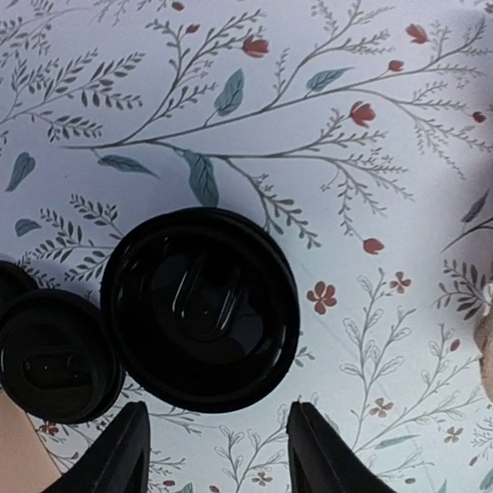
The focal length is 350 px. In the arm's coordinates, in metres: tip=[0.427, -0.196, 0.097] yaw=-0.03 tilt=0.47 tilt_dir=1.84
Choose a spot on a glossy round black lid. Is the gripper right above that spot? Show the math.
Glossy round black lid: pixel (200, 308)
Spot straight below the gripper: (239, 355)
Error right in the image ≈ -0.018 m
Error up in the image ≈ 0.022 m
Image right, in the arm's axes = (cos(yaw), sin(yaw)) = (cos(-0.03), sin(-0.03)) = (1.000, -0.030)
Image up, in the arm's axes = (-sin(yaw), cos(yaw)) = (0.030, 1.000)
Move = error right × image right + error up × image up = -0.018 × (1.000, -0.030) + 0.022 × (0.030, 1.000) = (-0.017, 0.023) m
Goal = tip + move = (0.427, -0.196) + (-0.017, 0.023) = (0.410, -0.173) m
Length of the move = √((-0.017)² + 0.023²) = 0.029 m
Lined up (within 0.02 m)? 0.029 ≥ 0.02, so no
